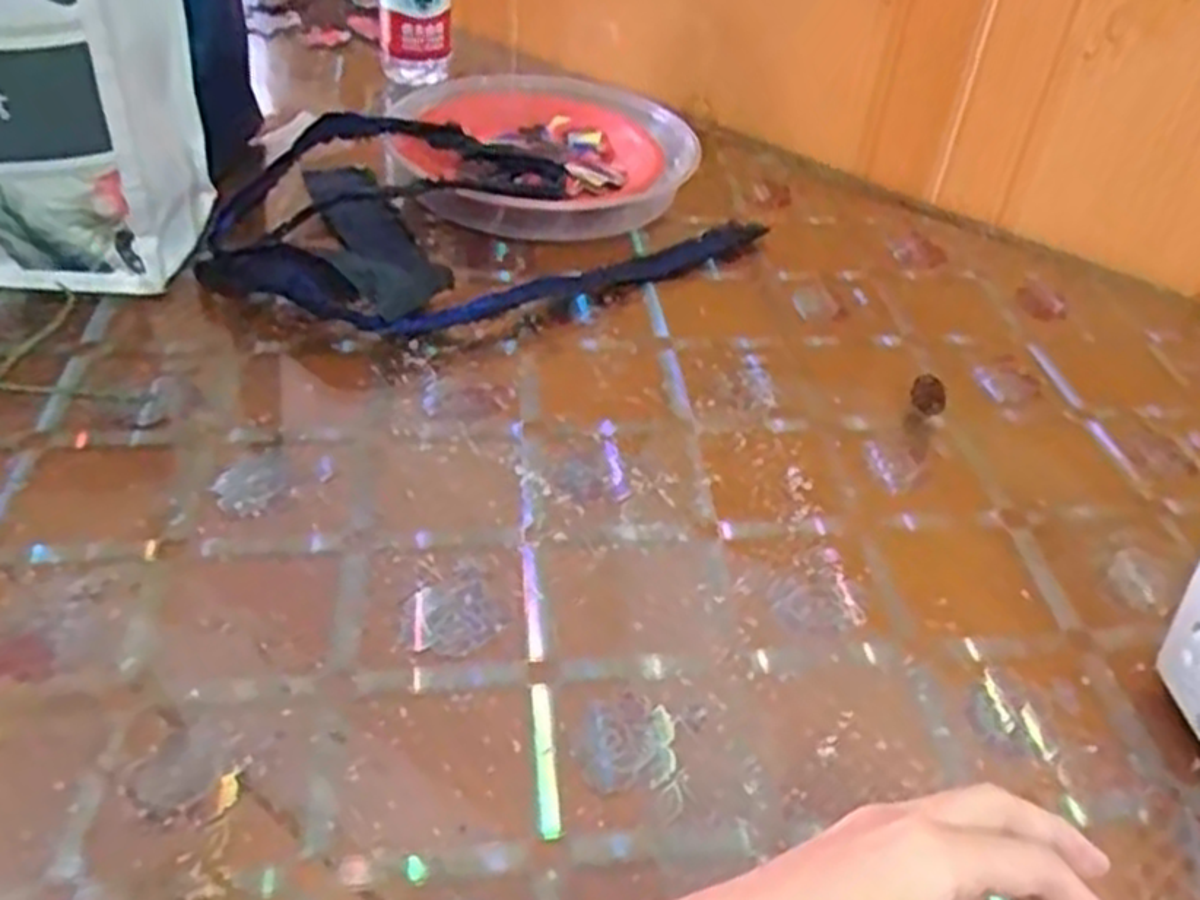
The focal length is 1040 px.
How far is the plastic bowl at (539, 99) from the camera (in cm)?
79.7
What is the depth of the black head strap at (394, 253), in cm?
71.4
